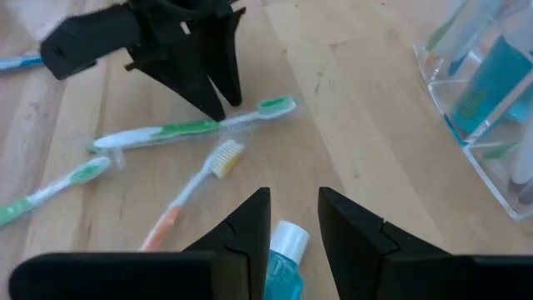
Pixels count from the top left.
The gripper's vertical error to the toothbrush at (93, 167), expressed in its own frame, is 3 centimetres down.
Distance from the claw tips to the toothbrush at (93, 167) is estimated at 18 centimetres.
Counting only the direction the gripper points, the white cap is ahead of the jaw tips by 4 centimetres.
